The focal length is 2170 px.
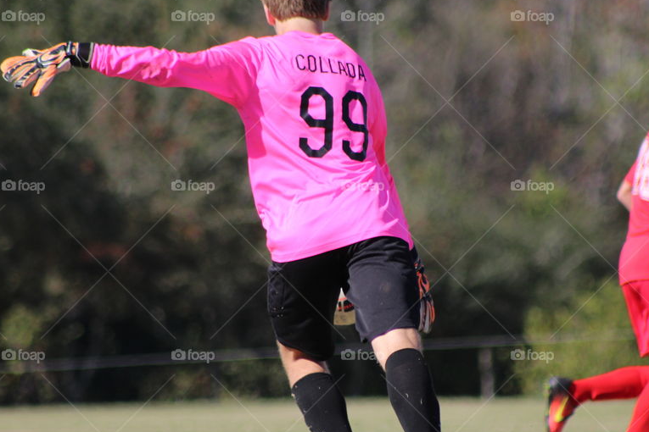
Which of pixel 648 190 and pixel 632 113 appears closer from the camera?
pixel 648 190

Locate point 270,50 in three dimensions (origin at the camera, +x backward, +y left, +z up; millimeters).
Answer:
(-7827, 196, 599)

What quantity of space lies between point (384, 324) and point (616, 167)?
170ft

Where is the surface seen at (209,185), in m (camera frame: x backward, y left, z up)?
(-45.96, 2.45, 0.64)

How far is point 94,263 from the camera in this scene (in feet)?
150

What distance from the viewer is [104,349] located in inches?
1779

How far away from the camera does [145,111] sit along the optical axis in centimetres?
5078

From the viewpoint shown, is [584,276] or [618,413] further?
[584,276]

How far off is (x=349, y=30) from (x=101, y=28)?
11.7 m

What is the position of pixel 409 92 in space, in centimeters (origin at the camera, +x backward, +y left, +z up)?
(-6240, -244, 356)

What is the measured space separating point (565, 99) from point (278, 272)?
208 feet

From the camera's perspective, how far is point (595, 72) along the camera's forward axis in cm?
6665

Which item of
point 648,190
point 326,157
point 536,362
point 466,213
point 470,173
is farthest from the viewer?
point 470,173

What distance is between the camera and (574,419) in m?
22.7

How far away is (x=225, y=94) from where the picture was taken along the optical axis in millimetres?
7666

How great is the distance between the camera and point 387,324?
7532 mm

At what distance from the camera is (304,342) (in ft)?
27.0

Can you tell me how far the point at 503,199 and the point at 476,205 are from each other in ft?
18.4

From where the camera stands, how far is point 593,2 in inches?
2653

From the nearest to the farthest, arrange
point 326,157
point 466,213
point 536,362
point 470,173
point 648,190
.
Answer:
point 326,157
point 648,190
point 536,362
point 466,213
point 470,173

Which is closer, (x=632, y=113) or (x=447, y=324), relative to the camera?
(x=447, y=324)

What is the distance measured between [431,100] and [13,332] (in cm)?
2533

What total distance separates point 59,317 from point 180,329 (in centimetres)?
311
